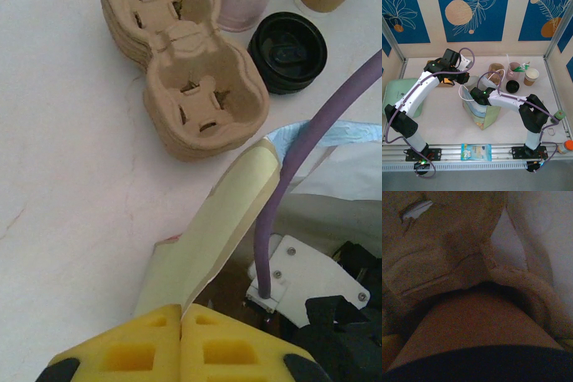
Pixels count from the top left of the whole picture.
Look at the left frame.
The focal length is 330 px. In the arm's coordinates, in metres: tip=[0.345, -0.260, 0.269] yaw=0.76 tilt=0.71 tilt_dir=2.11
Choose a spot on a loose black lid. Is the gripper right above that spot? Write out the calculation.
Loose black lid: pixel (292, 50)
Going straight down, the gripper lands at: (136, 292)
Offset right in the image ~ 0.180 m
Offset up in the image ~ 0.278 m
Image right, in the arm's axes = (cos(yaw), sin(yaw)) = (cos(0.76), sin(0.76)) = (0.725, 0.689)
Image up, in the arm's axes = (-sin(yaw), cos(yaw)) = (-0.689, 0.725)
Move = offset right * image right + offset up * image up = 0.180 * (0.725, 0.689) + 0.278 * (-0.689, 0.725) = (-0.061, 0.326) m
Goal = tip + move = (0.345, -0.260) + (-0.061, 0.326) = (0.284, 0.066) m
Distance to move = sqrt((-0.061)**2 + 0.326**2) = 0.332 m
Lined up (within 0.02 m)? 0.332 >= 0.02, so no
